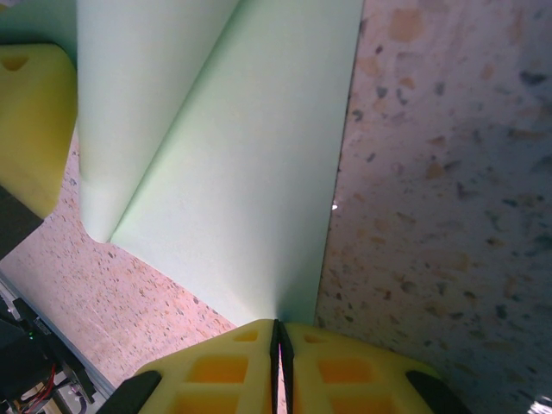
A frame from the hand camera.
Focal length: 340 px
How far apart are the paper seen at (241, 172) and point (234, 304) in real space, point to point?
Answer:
47 mm
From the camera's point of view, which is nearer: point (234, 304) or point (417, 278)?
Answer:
Point (417, 278)
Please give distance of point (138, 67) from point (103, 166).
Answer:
36 mm
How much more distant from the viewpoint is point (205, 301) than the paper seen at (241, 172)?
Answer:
39 mm
